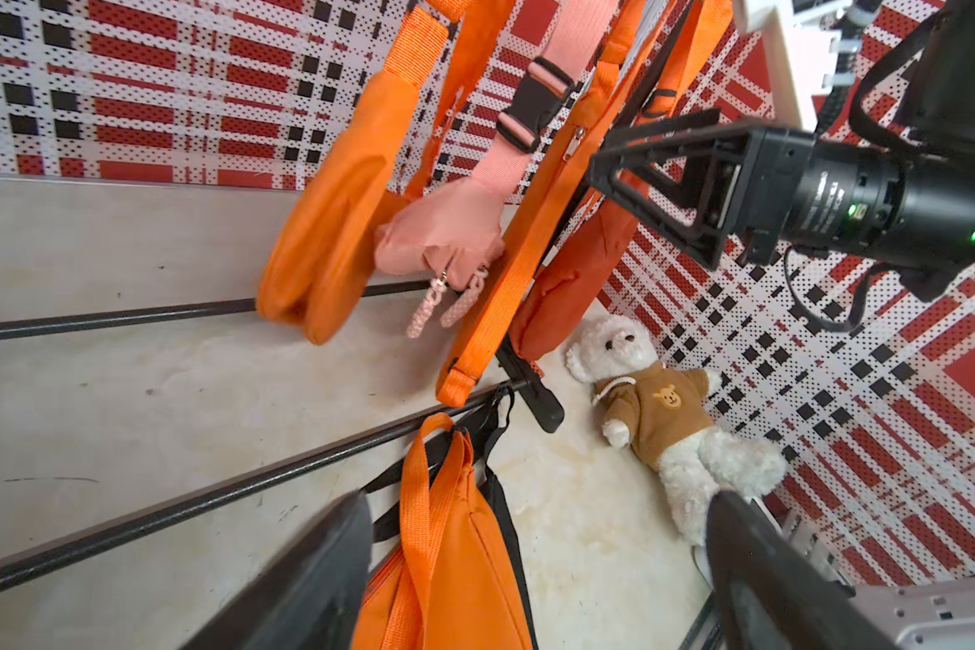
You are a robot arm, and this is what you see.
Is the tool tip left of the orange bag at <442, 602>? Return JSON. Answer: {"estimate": false}
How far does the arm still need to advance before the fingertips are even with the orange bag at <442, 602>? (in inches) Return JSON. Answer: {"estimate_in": 5.0}
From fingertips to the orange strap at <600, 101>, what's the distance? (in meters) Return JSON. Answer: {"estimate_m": 0.319}
